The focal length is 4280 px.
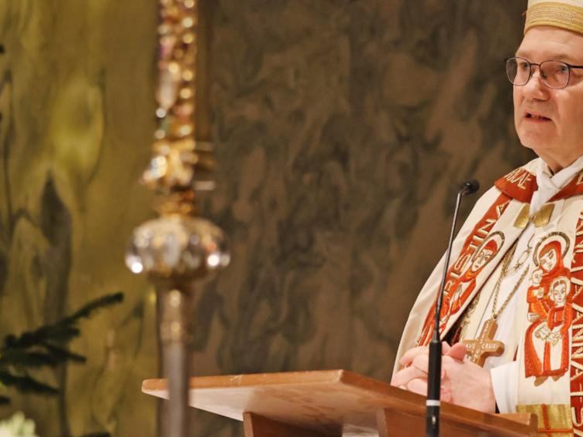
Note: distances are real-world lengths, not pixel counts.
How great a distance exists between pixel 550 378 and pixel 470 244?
52.0 inches

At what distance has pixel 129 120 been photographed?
13556mm

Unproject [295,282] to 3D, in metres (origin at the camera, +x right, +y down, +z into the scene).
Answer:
(0.01, 0.20, 13.65)

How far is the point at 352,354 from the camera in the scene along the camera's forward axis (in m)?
13.8

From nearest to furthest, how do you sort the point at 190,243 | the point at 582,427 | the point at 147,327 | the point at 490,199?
1. the point at 190,243
2. the point at 582,427
3. the point at 490,199
4. the point at 147,327

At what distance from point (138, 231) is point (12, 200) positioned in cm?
932

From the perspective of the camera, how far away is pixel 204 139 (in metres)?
5.21

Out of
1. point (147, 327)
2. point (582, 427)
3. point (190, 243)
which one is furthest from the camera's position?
point (147, 327)

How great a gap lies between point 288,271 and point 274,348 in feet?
0.95

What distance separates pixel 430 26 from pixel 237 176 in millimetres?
1109

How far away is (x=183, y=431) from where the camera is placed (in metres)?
5.01

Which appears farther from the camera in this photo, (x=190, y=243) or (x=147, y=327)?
(x=147, y=327)

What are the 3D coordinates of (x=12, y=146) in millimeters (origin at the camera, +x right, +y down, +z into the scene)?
(-943, -243, 14480)

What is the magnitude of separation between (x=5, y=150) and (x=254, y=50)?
1329 millimetres

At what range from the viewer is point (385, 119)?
14.1 metres

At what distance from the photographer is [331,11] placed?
45.6 feet

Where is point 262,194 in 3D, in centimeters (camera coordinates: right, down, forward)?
(-9, -8, 1358)

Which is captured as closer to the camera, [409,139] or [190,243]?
[190,243]

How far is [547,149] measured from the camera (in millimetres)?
9015

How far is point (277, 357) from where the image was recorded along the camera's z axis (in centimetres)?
1349

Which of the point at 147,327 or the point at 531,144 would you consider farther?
the point at 147,327

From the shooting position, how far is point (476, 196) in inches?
552

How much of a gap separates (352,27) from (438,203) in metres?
0.68
